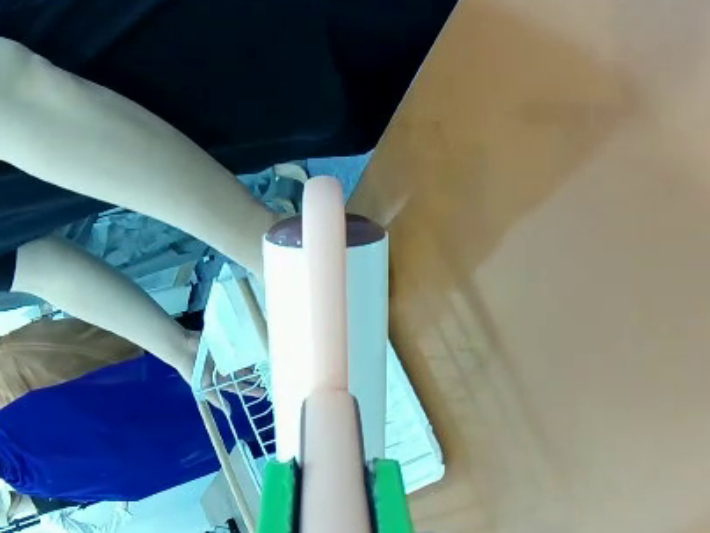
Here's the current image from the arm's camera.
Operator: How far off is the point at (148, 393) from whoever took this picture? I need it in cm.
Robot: 206.0 cm.
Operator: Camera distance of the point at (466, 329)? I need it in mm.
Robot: 600 mm.
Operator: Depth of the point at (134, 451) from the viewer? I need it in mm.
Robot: 1959 mm.
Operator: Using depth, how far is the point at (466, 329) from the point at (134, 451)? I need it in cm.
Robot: 168.8 cm.
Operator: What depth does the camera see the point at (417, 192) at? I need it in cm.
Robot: 62.3 cm.
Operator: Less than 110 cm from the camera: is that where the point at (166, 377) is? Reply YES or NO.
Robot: NO.
